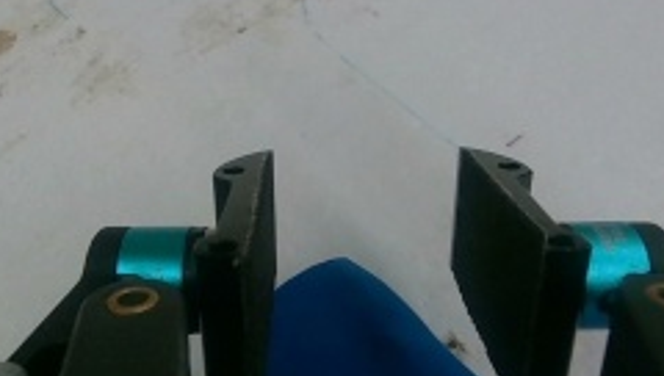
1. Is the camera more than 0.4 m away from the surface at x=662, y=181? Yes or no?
No
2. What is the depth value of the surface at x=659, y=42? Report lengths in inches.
About 6.8 in from the camera.
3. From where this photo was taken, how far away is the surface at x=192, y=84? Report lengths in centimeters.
The camera is 17.5 cm from the surface at x=192, y=84.
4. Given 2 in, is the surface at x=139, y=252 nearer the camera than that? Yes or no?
No
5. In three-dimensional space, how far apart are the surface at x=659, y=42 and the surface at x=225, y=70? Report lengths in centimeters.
12.3 cm or so.
